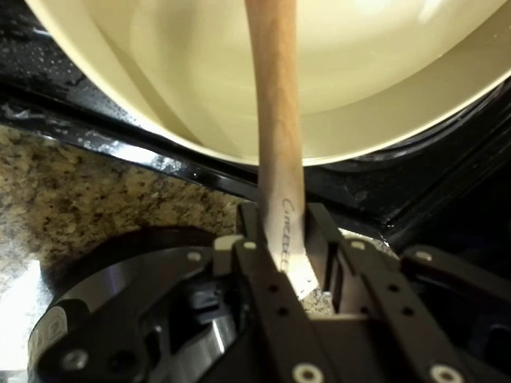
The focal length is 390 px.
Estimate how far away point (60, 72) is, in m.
0.20
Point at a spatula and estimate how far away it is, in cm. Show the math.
Pixel: (278, 111)
Edge pixels: (259, 150), (301, 147)
Apparent span = sqrt((301 - 259)**2 + (150 - 147)**2) = 42 px
Actual span ~ 1.7 cm
Distance from the camera = focal length * actual span / apparent span = 390 * 1.7 / 42 = 15.8 cm
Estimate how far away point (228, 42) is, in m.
0.19
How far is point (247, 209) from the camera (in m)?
0.16
